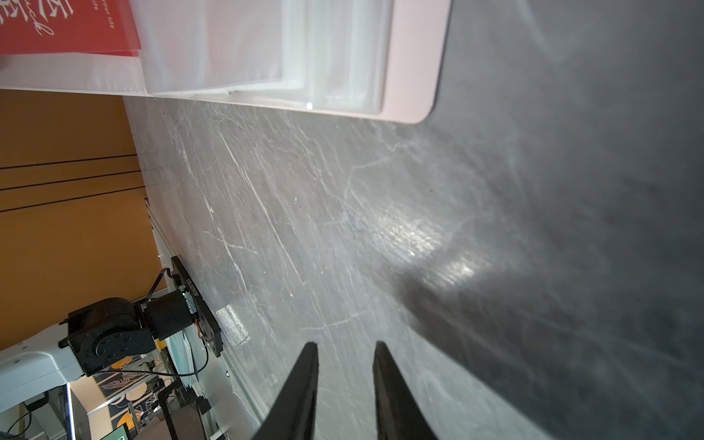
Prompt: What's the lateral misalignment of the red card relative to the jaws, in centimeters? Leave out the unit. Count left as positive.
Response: 25.0

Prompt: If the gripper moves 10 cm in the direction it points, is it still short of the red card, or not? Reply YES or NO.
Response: YES

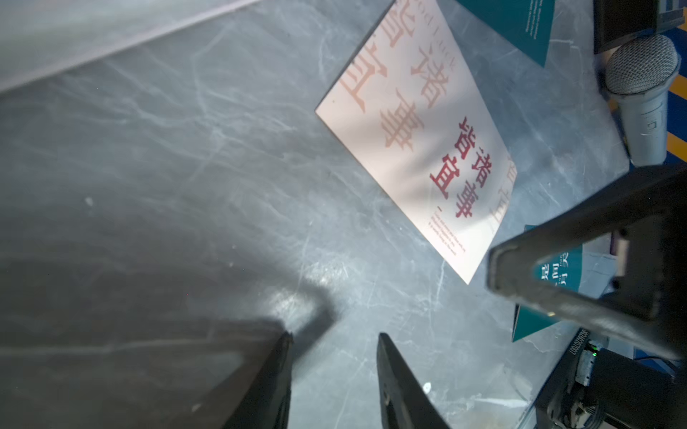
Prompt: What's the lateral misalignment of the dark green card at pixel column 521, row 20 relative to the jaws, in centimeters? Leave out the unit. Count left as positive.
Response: -12.9

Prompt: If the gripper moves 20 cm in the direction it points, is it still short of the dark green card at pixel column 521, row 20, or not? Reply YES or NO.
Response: NO

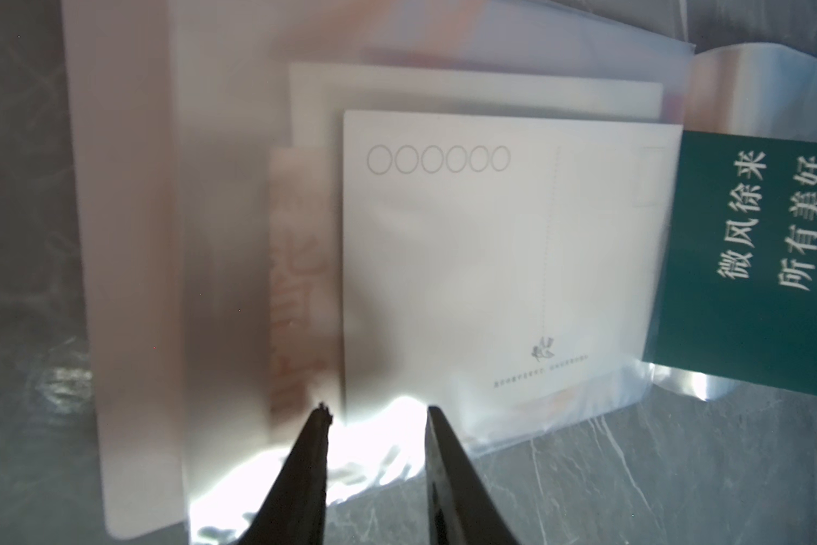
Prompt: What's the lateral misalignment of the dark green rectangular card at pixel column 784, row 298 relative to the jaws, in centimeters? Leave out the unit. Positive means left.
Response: -15.1

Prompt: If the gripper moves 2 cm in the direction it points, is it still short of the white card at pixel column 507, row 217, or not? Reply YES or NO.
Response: YES

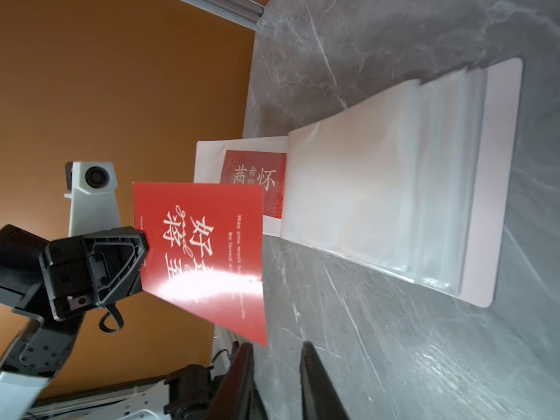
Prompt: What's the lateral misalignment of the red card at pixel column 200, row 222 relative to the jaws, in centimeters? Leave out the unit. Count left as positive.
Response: 5.5

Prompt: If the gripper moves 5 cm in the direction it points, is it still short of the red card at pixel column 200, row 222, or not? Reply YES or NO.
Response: YES

